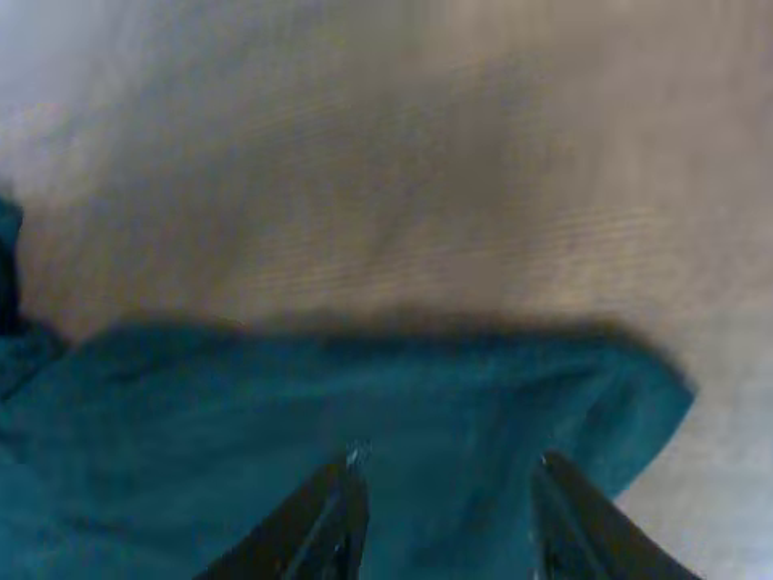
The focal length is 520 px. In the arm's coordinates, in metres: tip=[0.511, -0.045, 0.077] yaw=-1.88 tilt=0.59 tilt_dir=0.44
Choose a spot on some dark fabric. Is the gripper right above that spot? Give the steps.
Dark fabric: at (139, 437)
Where the gripper would land: (548, 394)
Error right in the picture: about -0.205 m
Error up in the picture: about -0.041 m
Picture right, in the arm's axes = (cos(yaw), sin(yaw)) = (cos(-1.88), sin(-1.88)) = (-0.304, -0.953)
Picture up, in the arm's axes = (-sin(yaw), cos(yaw)) = (0.953, -0.304)
Move = error right * picture right + error up * picture up = -0.205 * (-0.304, -0.953) + (-0.041) * (0.953, -0.304) = (0.023, 0.208) m
Target = tip + move = (0.511, -0.045) + (0.023, 0.208) = (0.534, 0.163) m
Length of the move = sqrt(0.023^2 + 0.208^2) = 0.209 m
Lined up (within 0.02 m)? 0.209 >= 0.02, so no
